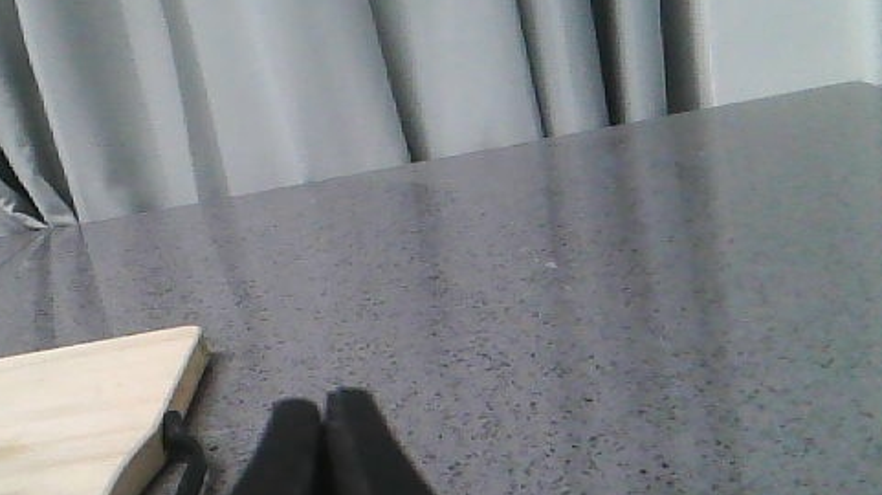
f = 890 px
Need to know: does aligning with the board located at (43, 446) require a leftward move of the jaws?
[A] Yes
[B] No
A
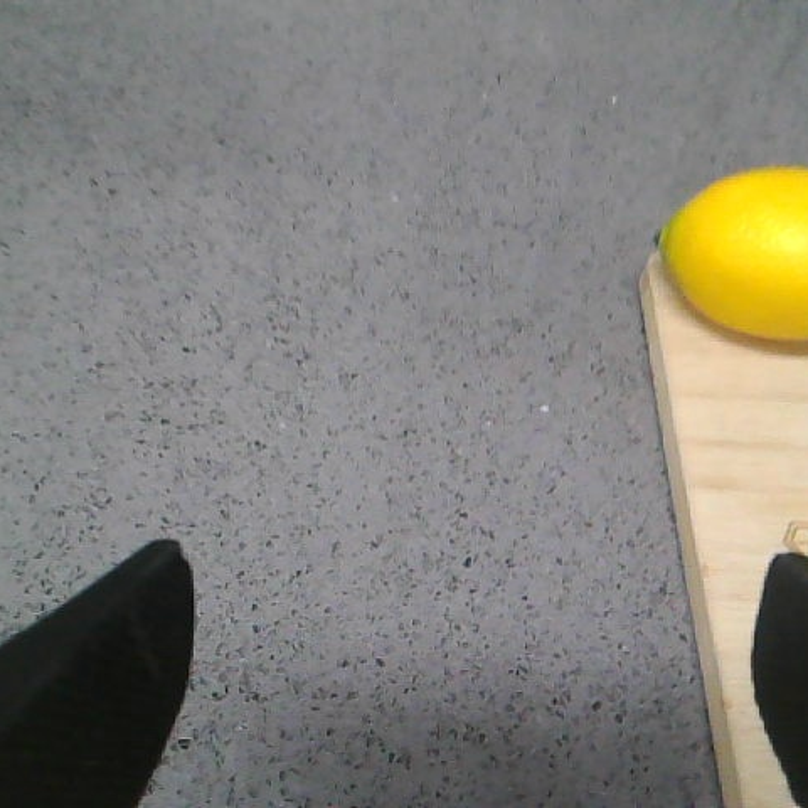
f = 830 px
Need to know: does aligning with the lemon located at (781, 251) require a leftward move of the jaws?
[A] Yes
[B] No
B
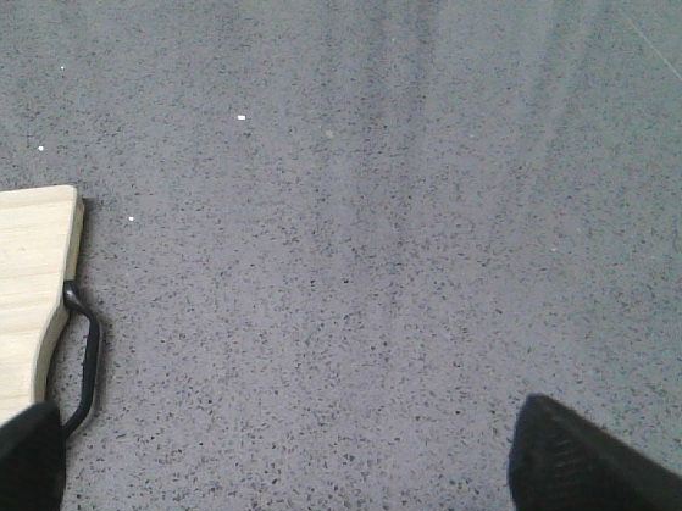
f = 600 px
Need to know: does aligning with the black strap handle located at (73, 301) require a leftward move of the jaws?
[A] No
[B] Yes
B
